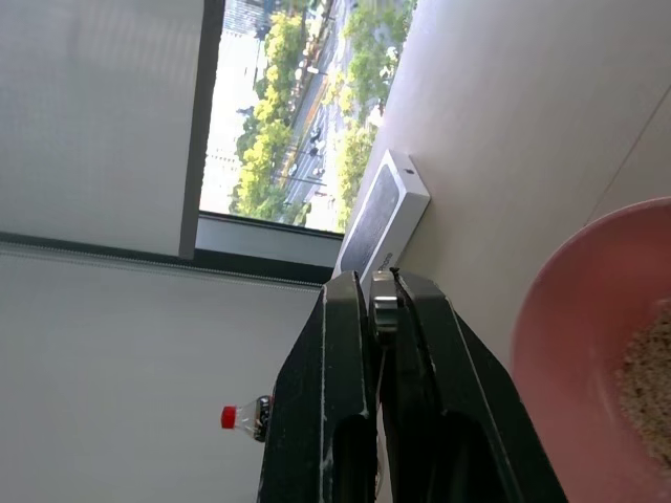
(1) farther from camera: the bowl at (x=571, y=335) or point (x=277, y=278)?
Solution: point (x=277, y=278)
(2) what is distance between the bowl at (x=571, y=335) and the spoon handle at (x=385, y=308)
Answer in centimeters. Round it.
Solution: 16 cm
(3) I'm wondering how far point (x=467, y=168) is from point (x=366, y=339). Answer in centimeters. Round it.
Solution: 31 cm
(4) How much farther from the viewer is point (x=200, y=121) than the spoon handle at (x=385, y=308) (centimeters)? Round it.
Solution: 68 cm
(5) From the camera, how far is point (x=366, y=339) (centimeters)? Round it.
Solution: 7 cm
